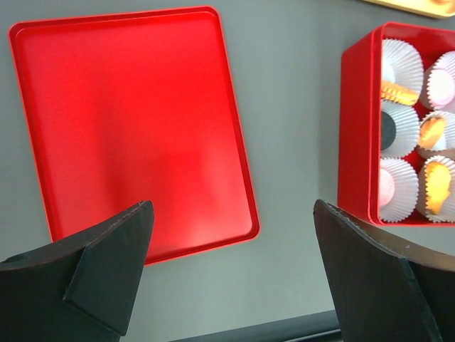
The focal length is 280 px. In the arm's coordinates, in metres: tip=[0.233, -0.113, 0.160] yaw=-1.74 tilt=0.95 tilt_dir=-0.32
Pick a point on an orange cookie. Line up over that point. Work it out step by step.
Orange cookie: at (392, 92)
Going straight down, the gripper lands at: (206, 198)
Offset right in the picture ≈ 0.192 m
Offset up in the picture ≈ 0.110 m
Picture right, in the arm's axes = (cos(yaw), sin(yaw)) = (cos(-1.74), sin(-1.74)) = (-0.168, -0.986)
Picture up, in the arm's axes = (-sin(yaw), cos(yaw)) = (0.986, -0.168)
Move = offset right · picture right + offset up · picture up = 0.192 · (-0.168, -0.986) + 0.110 · (0.986, -0.168) = (0.076, -0.208) m
New position = tip + move = (0.233, -0.113) + (0.076, -0.208) = (0.309, -0.321) m
Length of the move = √(0.076² + (-0.208)²) = 0.221 m
Already lined up (within 0.02 m)? 0.221 ≥ 0.02, so no
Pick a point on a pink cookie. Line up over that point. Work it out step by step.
Pink cookie: at (386, 179)
Going straight down, the gripper lands at: (206, 198)
Offset right in the picture ≈ 0.208 m
Offset up in the picture ≈ 0.019 m
Picture right, in the arm's axes = (cos(yaw), sin(yaw)) = (cos(-1.74), sin(-1.74)) = (-0.168, -0.986)
Picture up, in the arm's axes = (-sin(yaw), cos(yaw)) = (0.986, -0.168)
Move = offset right · picture right + offset up · picture up = 0.208 · (-0.168, -0.986) + 0.019 · (0.986, -0.168) = (-0.016, -0.208) m
New position = tip + move = (0.233, -0.113) + (-0.016, -0.208) = (0.217, -0.321) m
Length of the move = √((-0.016)² + (-0.208)²) = 0.209 m
Already lined up (within 0.02 m)? 0.209 ≥ 0.02, so no
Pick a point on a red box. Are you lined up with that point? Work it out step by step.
Red box: at (359, 157)
Going straight down, the gripper lands at: (206, 198)
Offset right in the picture ≈ 0.155 m
Offset up in the picture ≈ 0.042 m
Picture right, in the arm's axes = (cos(yaw), sin(yaw)) = (cos(-1.74), sin(-1.74)) = (-0.168, -0.986)
Picture up, in the arm's axes = (-sin(yaw), cos(yaw)) = (0.986, -0.168)
Move = offset right · picture right + offset up · picture up = 0.155 · (-0.168, -0.986) + 0.042 · (0.986, -0.168) = (0.015, -0.160) m
New position = tip + move = (0.233, -0.113) + (0.015, -0.160) = (0.248, -0.273) m
Length of the move = √(0.015² + (-0.160)²) = 0.161 m
Lined up (within 0.02 m)? 0.161 ≥ 0.02, so no
